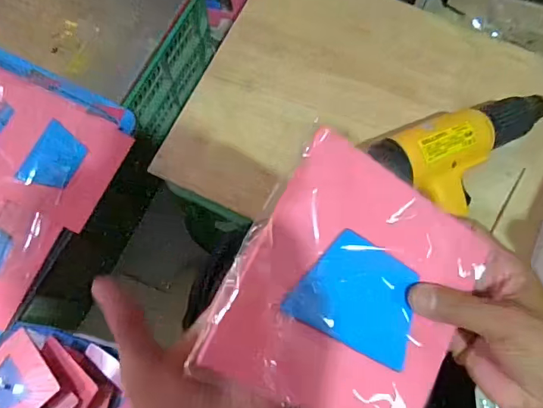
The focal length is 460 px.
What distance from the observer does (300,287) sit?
0.240 meters

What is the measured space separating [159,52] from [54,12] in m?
0.158

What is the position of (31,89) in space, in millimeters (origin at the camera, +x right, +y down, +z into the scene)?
(-309, -147, 591)

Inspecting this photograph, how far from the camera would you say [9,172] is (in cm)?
55.6

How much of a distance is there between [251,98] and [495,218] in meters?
0.362

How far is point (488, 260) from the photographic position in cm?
29.0

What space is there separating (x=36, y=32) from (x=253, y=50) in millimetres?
314

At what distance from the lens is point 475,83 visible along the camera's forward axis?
2.041 ft

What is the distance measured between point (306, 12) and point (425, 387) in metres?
0.541

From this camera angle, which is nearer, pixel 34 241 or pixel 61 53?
pixel 34 241

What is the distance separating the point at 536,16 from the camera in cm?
69.8

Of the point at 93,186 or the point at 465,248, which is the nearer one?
the point at 465,248

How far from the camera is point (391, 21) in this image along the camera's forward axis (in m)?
0.650

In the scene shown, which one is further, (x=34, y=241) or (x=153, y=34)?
(x=153, y=34)

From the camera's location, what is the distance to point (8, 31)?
2.167ft

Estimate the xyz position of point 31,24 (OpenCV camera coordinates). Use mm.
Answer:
(-347, -259, 667)

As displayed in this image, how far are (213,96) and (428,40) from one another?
30.8 centimetres

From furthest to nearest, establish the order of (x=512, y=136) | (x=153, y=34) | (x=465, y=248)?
1. (x=153, y=34)
2. (x=512, y=136)
3. (x=465, y=248)

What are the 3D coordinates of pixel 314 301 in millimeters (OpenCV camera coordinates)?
(23, 52, 243)

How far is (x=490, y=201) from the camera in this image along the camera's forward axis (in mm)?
601

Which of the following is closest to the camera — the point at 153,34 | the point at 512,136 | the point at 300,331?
the point at 300,331

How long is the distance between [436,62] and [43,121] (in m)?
0.524

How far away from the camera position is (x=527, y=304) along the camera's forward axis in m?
0.271
